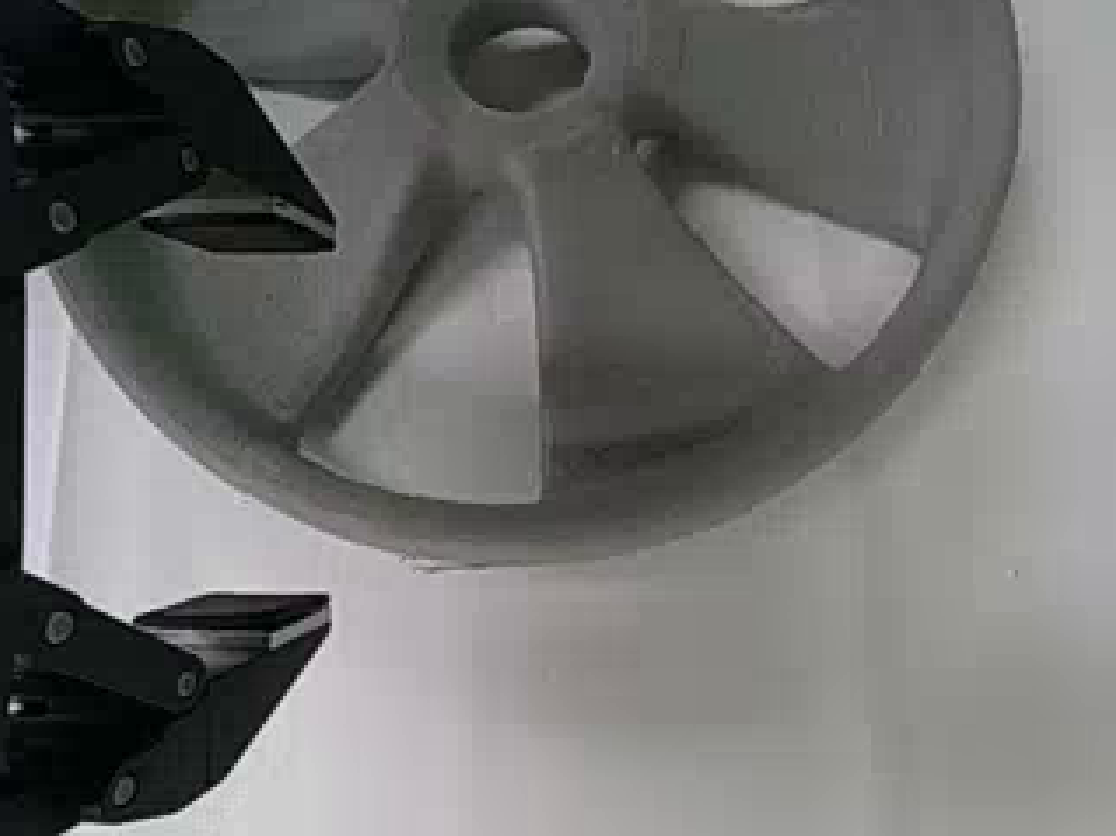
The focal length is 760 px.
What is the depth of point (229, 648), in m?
0.12
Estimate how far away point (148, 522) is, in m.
0.24
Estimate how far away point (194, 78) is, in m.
0.11
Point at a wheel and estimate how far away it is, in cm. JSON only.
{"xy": [645, 383], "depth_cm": 22.3}
